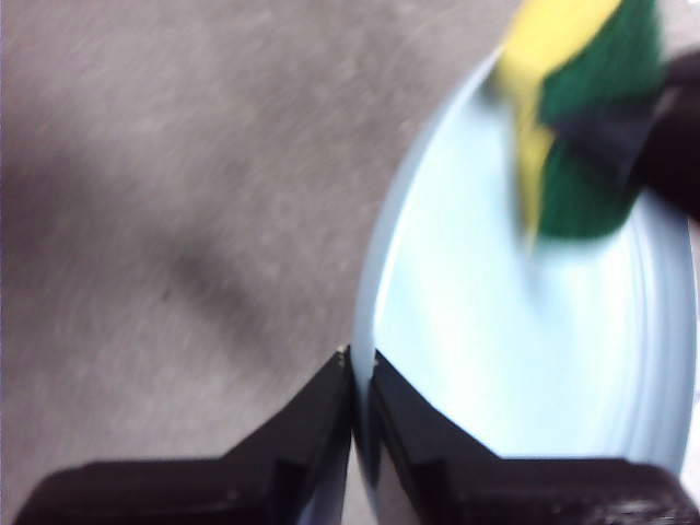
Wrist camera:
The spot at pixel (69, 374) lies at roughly 25 centimetres from the camera.
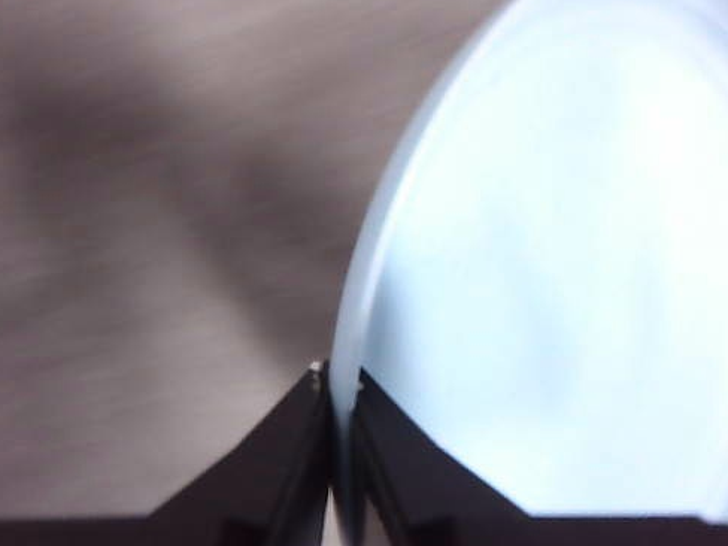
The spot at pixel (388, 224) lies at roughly 12 centimetres from the camera.
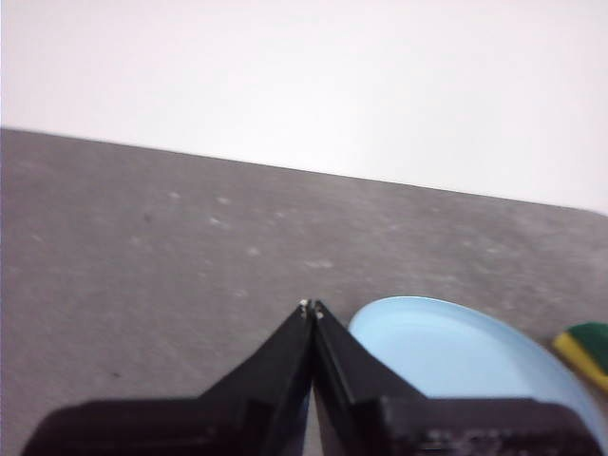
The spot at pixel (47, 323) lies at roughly 32 centimetres from the camera.
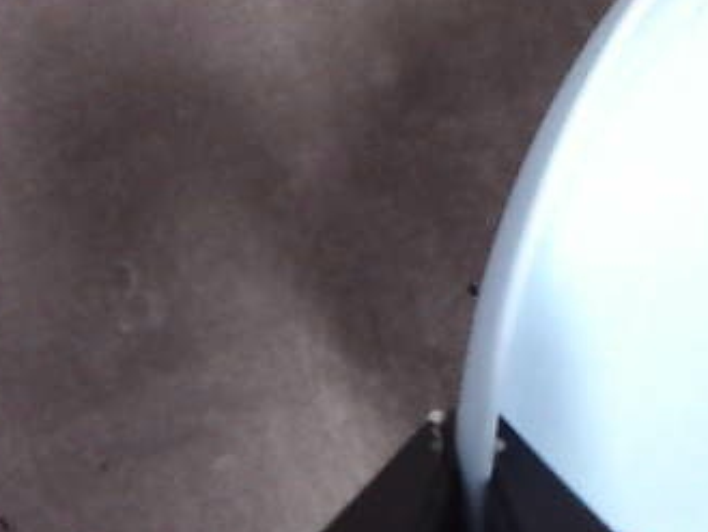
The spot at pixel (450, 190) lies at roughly 31 centimetres from the camera.
